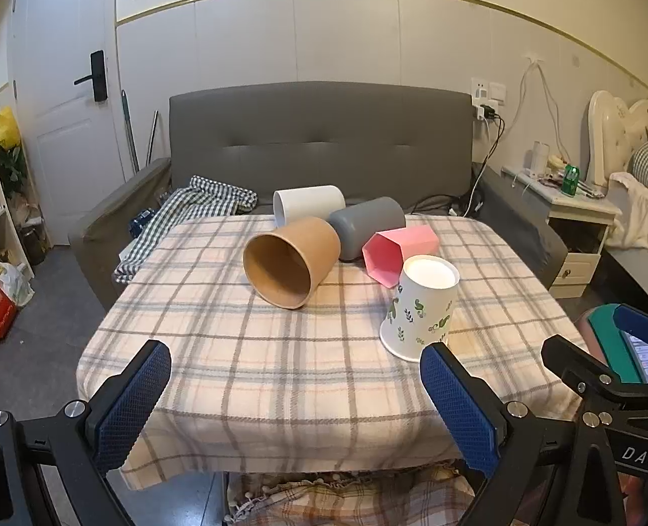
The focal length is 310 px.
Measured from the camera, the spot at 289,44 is 956 mm away.
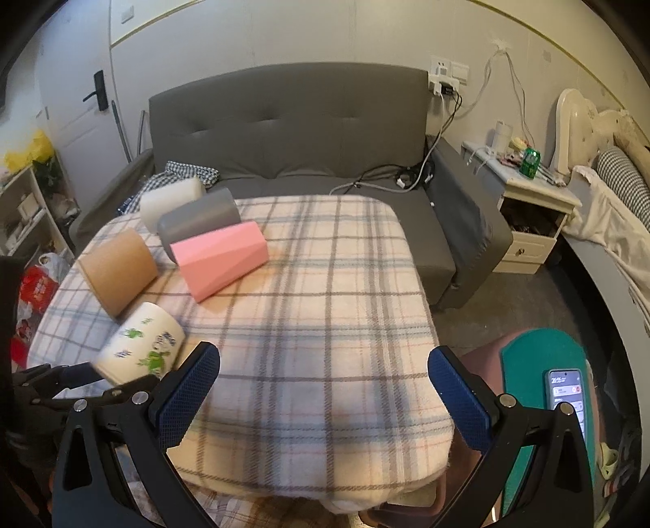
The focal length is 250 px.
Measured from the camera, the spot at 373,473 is 140 mm away.
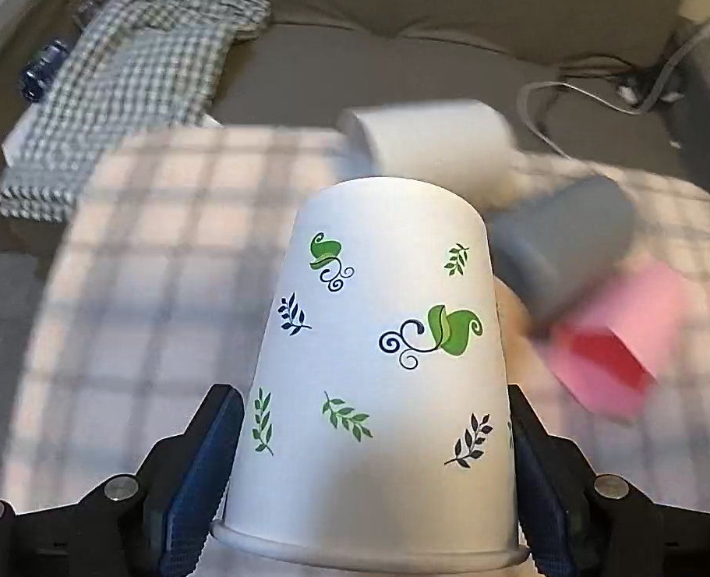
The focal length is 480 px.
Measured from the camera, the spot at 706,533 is 60 mm away.
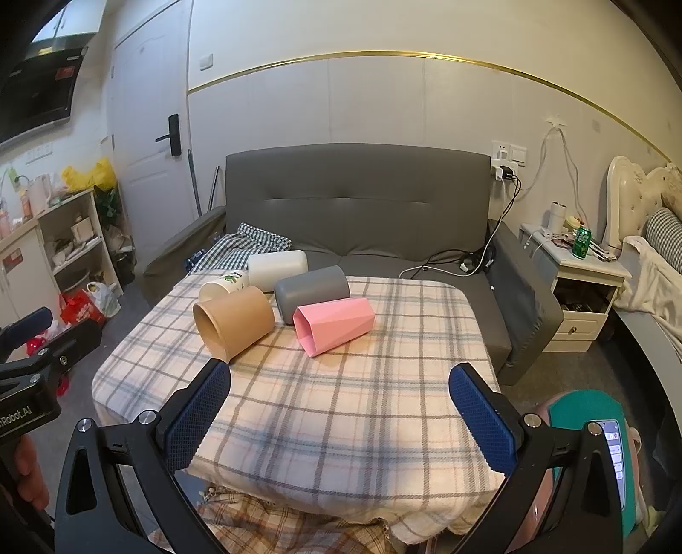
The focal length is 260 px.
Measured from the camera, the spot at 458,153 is 857 mm away.
